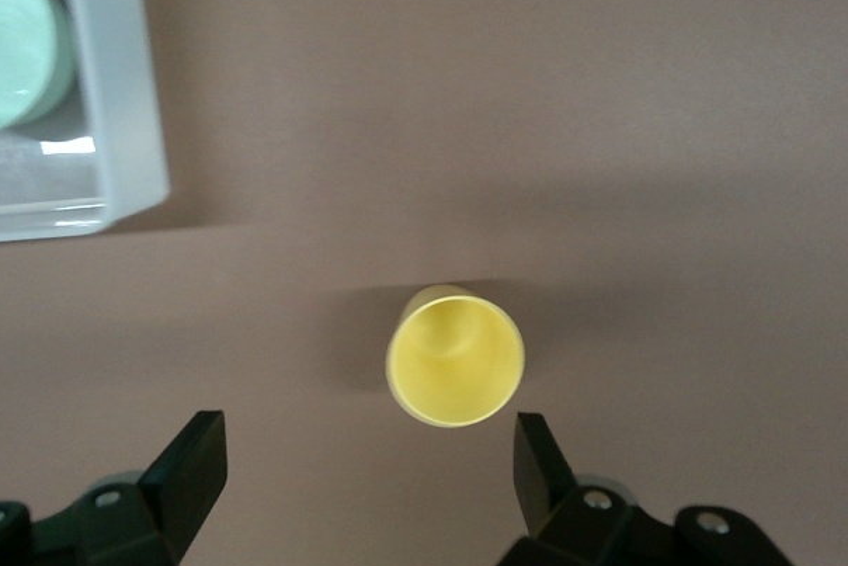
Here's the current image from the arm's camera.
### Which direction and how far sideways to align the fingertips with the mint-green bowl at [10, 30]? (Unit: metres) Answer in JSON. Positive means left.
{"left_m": 0.252}

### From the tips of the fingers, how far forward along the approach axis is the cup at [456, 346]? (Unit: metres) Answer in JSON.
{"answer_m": 0.220}

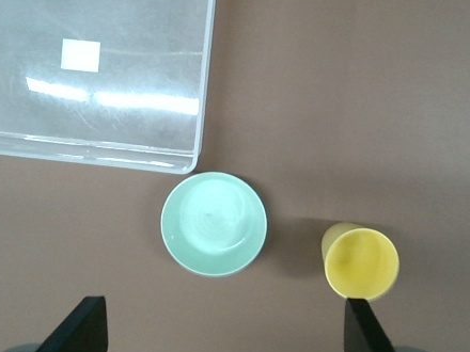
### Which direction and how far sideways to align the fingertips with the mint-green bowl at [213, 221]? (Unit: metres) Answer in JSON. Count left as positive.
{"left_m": 0.037}

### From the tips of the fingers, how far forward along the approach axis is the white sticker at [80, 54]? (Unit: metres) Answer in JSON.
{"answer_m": 0.348}

